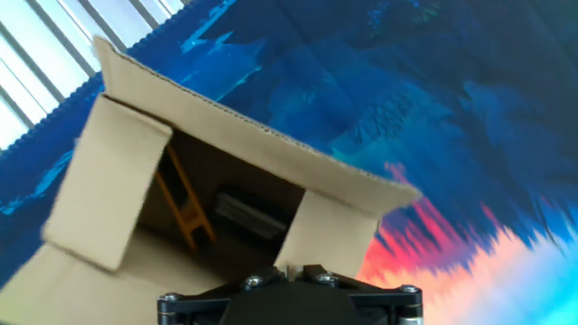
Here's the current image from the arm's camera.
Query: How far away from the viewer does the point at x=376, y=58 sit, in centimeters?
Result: 43.6
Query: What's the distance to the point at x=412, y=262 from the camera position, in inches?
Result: 17.4
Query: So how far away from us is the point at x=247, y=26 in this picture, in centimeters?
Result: 42.4
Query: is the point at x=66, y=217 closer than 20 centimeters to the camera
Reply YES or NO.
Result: NO
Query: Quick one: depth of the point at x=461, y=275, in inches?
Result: 17.5
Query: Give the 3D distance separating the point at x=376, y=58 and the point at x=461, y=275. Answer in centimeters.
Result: 25.3
